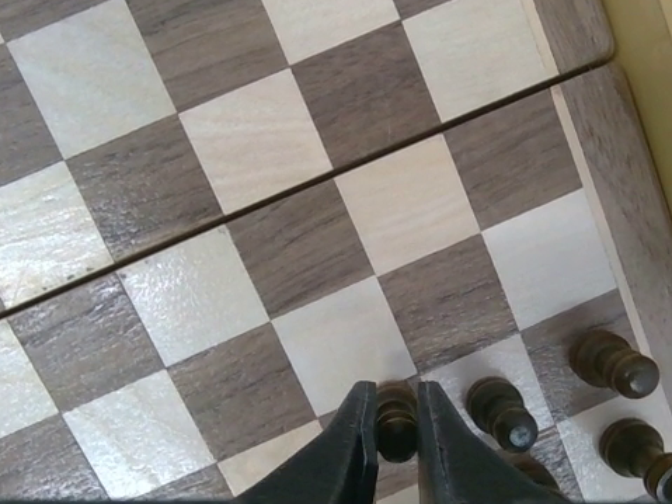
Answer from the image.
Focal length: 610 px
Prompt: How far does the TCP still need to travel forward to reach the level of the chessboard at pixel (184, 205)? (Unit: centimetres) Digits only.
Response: 4.1

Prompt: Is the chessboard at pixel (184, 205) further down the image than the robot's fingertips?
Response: no

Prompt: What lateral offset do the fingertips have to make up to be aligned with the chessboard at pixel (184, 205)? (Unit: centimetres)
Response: left by 5.5

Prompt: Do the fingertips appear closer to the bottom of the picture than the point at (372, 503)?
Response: no

